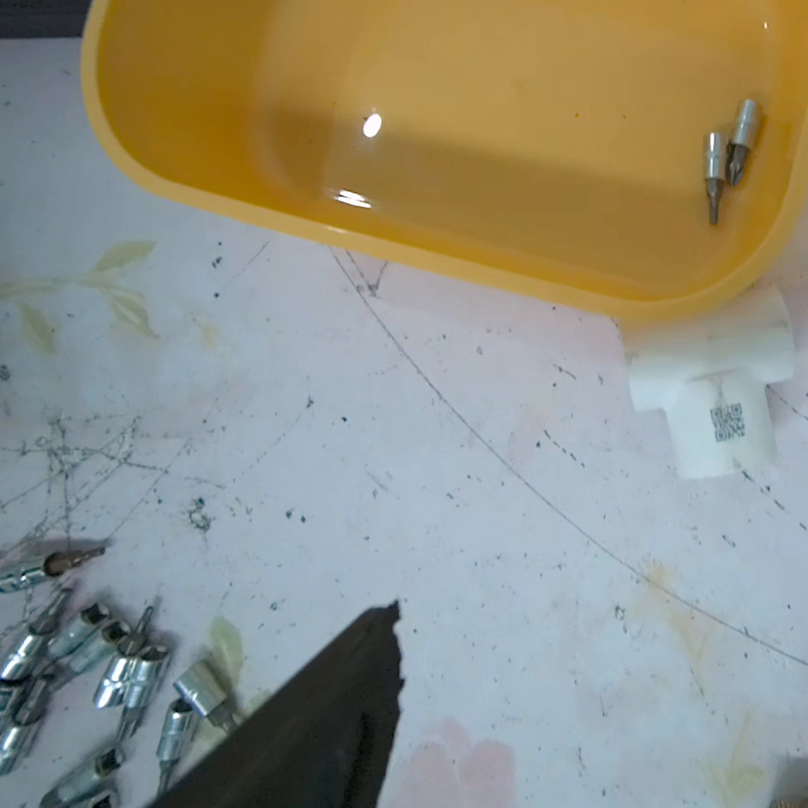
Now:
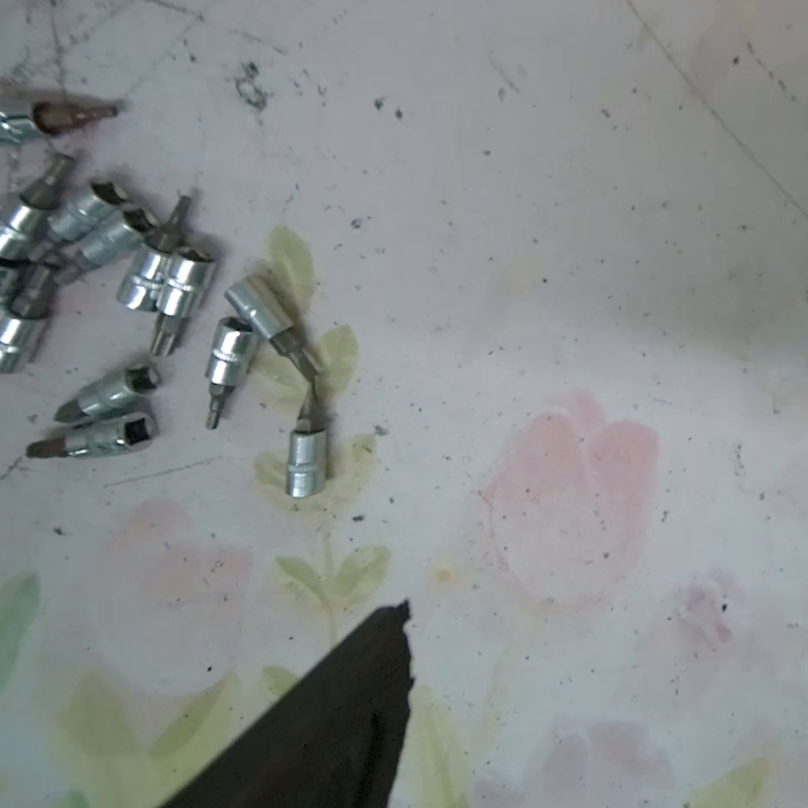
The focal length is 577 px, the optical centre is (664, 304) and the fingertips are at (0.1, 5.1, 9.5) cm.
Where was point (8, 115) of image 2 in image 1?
[26, 569]
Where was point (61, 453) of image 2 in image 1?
out of view
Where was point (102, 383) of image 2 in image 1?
[77, 771]
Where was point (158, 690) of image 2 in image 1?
out of view
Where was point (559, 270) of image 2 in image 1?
[425, 620]
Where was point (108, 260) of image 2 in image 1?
[89, 667]
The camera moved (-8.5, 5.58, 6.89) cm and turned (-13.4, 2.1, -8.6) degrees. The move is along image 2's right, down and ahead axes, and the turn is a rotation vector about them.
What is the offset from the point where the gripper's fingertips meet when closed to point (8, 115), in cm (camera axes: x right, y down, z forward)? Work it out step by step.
In image 1: (26, 569)
Lens distortion: small, but non-square pixels can throw off triangulation
Depth by eye: about 16.6 cm
Right of the camera: about -19.0 cm
Down from the camera: about -5.1 cm
From the fingertips = (right, down, depth) - fingertips = (-19.0, -5.1, 16.6) - (0.1, 5.1, 9.5) = (-19.1, -10.2, 7.1) cm
Is that point where the fingertips would close? no
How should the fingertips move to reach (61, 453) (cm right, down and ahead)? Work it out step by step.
In image 1: out of view, so can't triangulate
Depth by eye: about 17.9 cm
Right of the camera: about -18.8 cm
Down from the camera: about 4.4 cm
From the fingertips = (right, down, depth) - fingertips = (-18.8, 4.4, 17.9) - (0.1, 5.1, 9.5) = (-18.9, -0.7, 8.4) cm
Is that point where the fingertips would close? no
